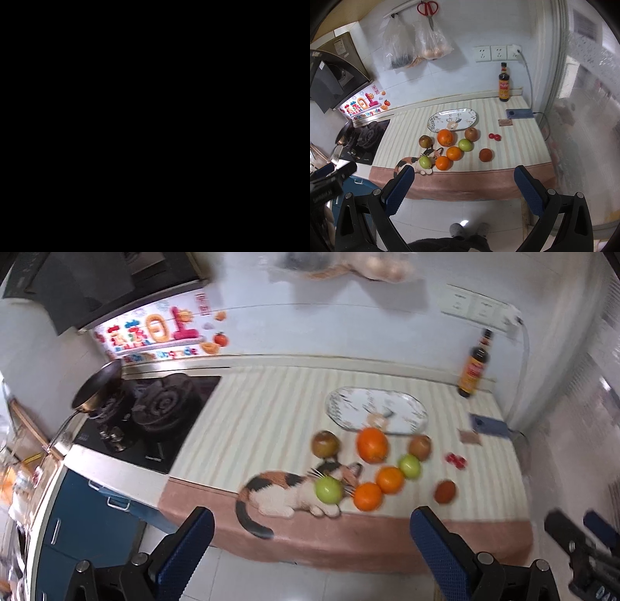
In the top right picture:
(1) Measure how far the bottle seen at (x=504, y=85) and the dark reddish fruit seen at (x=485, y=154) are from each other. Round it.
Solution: 16 inches
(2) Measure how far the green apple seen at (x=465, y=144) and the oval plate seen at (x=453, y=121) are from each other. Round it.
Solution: 8 inches
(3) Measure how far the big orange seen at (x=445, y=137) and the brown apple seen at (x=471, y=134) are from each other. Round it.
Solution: 5 inches
